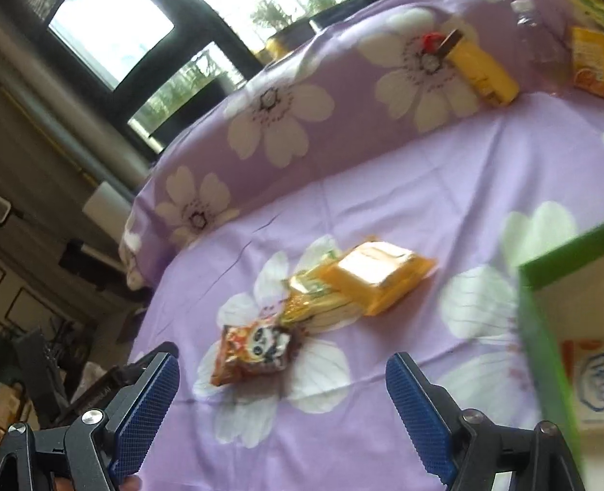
Where in the image do you see a yellow bottle, and how far from the camera (in inches)? If something is missing from the image, reply "N/A". Answer: [477, 64], 13.5 inches
How far is the orange-yellow wrapped pack located at [378, 275] from me, looking through this camera? In inches, please. Tell me briefly. If something is missing from the image, reply "N/A". Answer: Maybe 10.0 inches.
